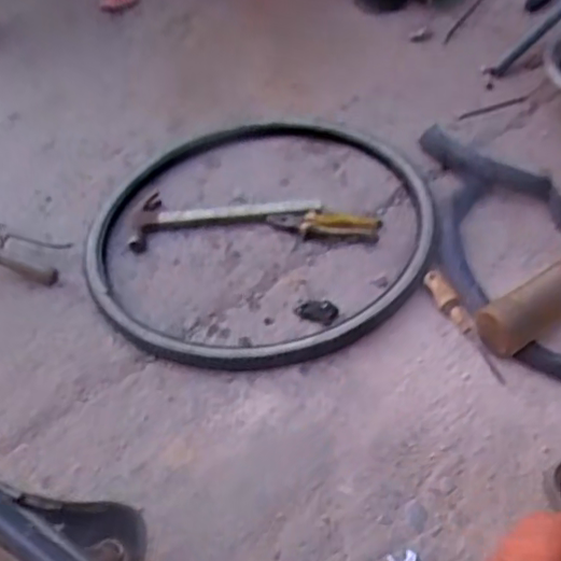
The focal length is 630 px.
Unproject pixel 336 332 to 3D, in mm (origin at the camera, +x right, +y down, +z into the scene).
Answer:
(83, 77, 922)

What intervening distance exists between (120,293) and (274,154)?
42.6 cm

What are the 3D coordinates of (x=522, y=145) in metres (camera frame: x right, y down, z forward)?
(0.452, -0.248, 1.174)

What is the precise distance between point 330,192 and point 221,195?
0.716 feet

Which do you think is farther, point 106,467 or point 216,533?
point 106,467

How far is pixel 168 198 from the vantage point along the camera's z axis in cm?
121.9

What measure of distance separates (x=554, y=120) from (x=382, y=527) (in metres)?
0.899

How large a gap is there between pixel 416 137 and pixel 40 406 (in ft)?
2.874

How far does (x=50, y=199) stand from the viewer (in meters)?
1.305

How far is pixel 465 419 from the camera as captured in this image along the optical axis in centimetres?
81.7

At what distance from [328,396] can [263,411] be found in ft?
0.308

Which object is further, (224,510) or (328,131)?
(328,131)

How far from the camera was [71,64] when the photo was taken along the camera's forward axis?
1.678 meters

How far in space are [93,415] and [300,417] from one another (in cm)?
30.2

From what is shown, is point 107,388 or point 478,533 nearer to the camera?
point 478,533

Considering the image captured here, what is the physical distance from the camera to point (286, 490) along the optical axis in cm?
77.6

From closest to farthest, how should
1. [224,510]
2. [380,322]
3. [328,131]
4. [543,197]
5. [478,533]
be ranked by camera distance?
[478,533], [224,510], [380,322], [543,197], [328,131]

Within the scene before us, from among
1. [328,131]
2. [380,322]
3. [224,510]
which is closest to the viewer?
[224,510]

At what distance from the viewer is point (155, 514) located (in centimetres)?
77.8

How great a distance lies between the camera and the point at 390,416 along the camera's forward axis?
32.99 inches

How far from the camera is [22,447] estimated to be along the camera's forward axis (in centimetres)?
88.5

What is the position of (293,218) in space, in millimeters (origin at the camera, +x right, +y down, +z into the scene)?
(26, -104, 1122)

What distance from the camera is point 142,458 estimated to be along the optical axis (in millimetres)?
846
